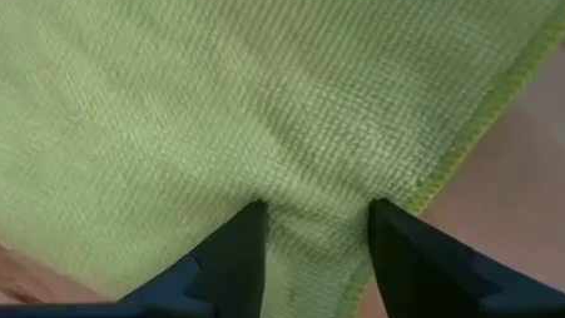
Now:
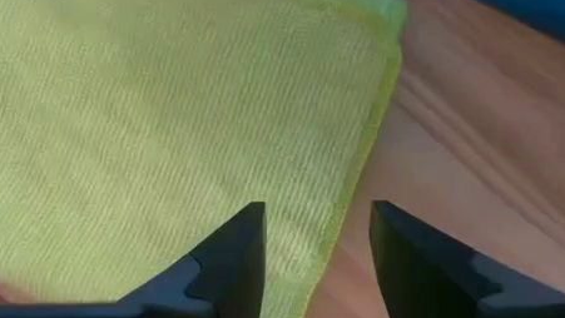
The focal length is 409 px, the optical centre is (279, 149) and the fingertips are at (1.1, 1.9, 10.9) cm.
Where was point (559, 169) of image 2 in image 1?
out of view
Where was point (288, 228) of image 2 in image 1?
[355, 198]
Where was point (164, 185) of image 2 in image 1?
[195, 122]
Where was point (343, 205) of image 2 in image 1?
[441, 176]
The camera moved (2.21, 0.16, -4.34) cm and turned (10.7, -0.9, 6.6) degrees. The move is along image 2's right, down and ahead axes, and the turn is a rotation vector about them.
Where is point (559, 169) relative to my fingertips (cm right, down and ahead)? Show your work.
Match in image 1: out of view, so can't triangulate
Depth ≈ 14.2 cm
Right of the camera = (x − centre x) × depth ÷ focal length = (559 − 279) × 14.2 ÷ 409 = 9.7 cm
Down from the camera = (y − centre y) × depth ÷ focal length = (169 − 149) × 14.2 ÷ 409 = 0.7 cm
From the fingertips = (right, down, depth) − fingertips = (9.7, 0.7, 14.2) − (1.1, 1.9, 10.9) = (8.6, -1.2, 3.3) cm
Between the fingers? no
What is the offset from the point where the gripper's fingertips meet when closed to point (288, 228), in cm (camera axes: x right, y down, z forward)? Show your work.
Match in image 1: (355, 198)
Lens distortion: small
Without the rotation = (355, 198) rotated by (-10.7, 0.9, -6.6) degrees = (375, 268)
Shift in x = 375 − 288 = 87 px
Pixels from centre = 375 − 279 = 96 px
Depth = (focal length × move right − pixels from centre × move ahead) ÷ shift = (409 × 2.21 − 96 × (-4.34)) ÷ 87 = (903.89 − (-416.64)) ÷ 87 = 1320.53 ÷ 87 = 15.2 cm
Right of the camera = (x − centre x) × depth ÷ focal length = (288 − 279) × 15.2 ÷ 409 = 0.3 cm
Down from the camera = (y − centre y) × depth ÷ focal length = (228 − 149) × 15.2 ÷ 409 = 2.9 cm
From the fingertips = (right, down, depth) − fingertips = (0.3, 2.9, 15.2) − (1.1, 1.9, 10.9) = (-0.8, 1.0, 4.3) cm
Between the fingers? no
